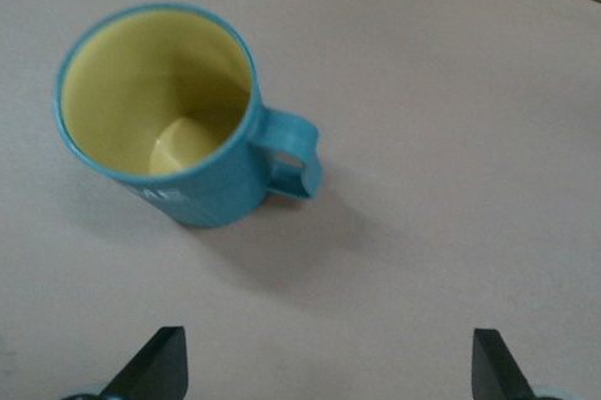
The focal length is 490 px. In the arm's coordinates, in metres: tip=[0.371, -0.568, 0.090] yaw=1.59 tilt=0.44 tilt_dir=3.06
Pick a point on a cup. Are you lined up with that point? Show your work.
Cup: pixel (159, 108)
Where the gripper would land: (333, 354)
Gap right in the image ≈ -0.099 m
Gap up in the image ≈ 0.133 m
Image right, in the arm's axes = (cos(yaw), sin(yaw)) = (cos(1.59), sin(1.59)) = (-0.019, 1.000)
Image up, in the arm's axes = (-sin(yaw), cos(yaw)) = (-1.000, -0.019)
Move = gap right × image right + gap up × image up = -0.099 × (-0.019, 1.000) + 0.133 × (-1.000, -0.019) = (-0.131, -0.102) m
Target = tip + move = (0.371, -0.568) + (-0.131, -0.102) = (0.240, -0.670) m
Length of the move = √((-0.131)² + (-0.102)²) = 0.166 m
Lined up (within 0.02 m)? 0.166 ≥ 0.02, so no
